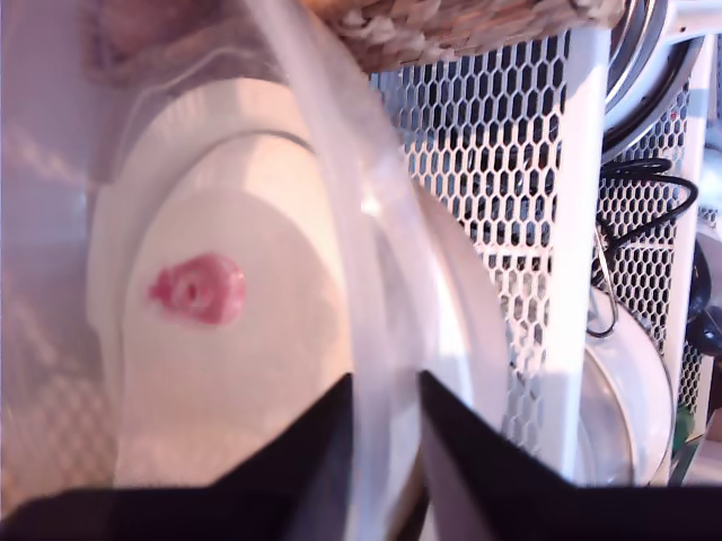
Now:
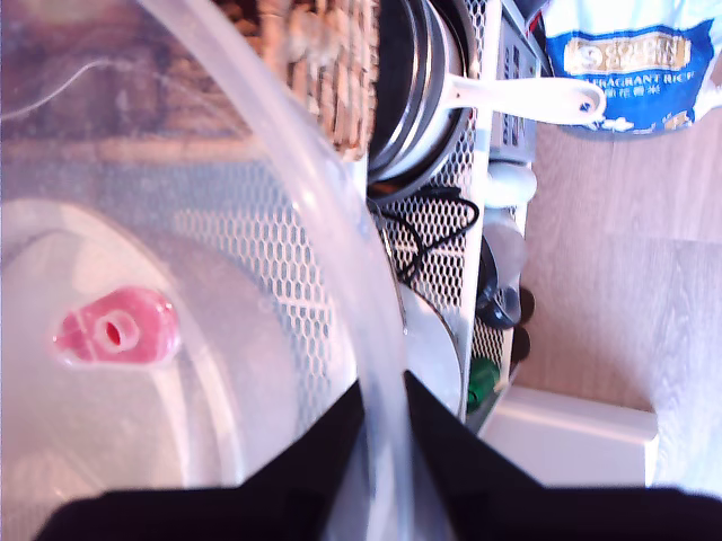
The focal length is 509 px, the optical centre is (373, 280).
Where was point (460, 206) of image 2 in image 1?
[668, 187]
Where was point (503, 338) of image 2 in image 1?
[699, 375]
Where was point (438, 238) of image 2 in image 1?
[635, 227]
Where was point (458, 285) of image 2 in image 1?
[664, 287]
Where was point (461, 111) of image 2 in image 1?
[687, 48]
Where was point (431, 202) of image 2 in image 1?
[626, 185]
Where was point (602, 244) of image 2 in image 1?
out of view
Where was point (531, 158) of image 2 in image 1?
out of view
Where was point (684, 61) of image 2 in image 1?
out of view
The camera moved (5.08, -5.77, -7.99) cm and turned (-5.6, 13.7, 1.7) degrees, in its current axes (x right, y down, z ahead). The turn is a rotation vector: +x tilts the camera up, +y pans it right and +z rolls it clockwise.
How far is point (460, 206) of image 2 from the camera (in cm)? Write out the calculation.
Same point in image 1: (668, 187)
Lens distortion: small
Without the rotation = (668, 187) rotated by (5.6, -13.7, -1.7) degrees = (524, 140)
Disparity in y = 140 − 206 = -66 px
Pixels from centre = 140 − 280 = -140 px
Depth = (focal length × move down − pixels from centre × move ahead) ÷ disparity = (509 × (-5.77) − (-140) × (-7.99)) ÷ (-66) = (-2936.93 − 1118.6) ÷ (-66) = -4055.53 ÷ (-66) = 61.4 cm
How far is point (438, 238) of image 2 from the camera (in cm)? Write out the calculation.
Same point in image 1: (635, 227)
Lens distortion: small
Without the rotation = (635, 227) rotated by (5.6, -13.7, -1.7) degrees = (496, 177)
Disparity in y = 177 − 238 = -61 px
Pixels from centre = 177 − 280 = -103 px
Depth = (focal length × move down − pixels from centre × move ahead) ÷ disparity = (509 × (-5.77) − (-103) × (-7.99)) ÷ (-61) = (-2936.93 − 822.97) ÷ (-61) = -3759.9 ÷ (-61) = 61.6 cm
